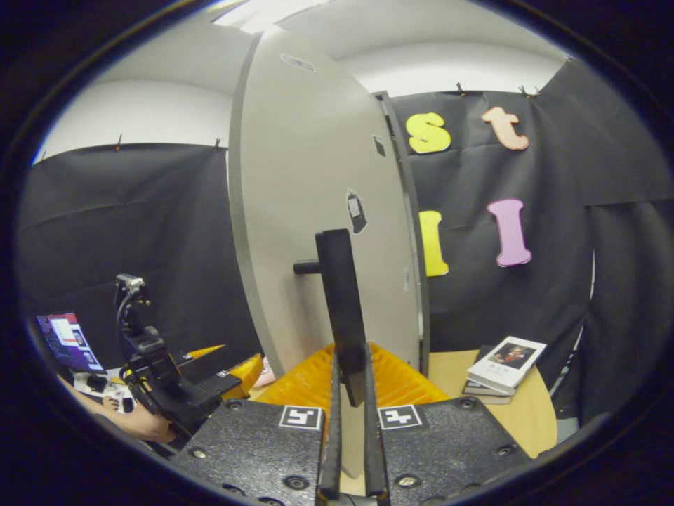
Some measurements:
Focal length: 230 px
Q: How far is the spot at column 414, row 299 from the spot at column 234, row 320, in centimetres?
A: It's about 60.7 cm.
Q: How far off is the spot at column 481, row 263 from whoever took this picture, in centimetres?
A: Around 72.6 cm.
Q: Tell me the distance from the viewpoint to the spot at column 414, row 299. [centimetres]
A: Looks like 39.5 cm.
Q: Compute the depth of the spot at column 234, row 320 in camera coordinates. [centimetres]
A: Roughly 69.2 cm from the viewpoint.
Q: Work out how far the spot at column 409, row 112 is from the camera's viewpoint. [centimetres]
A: 82.4 cm, roughly.
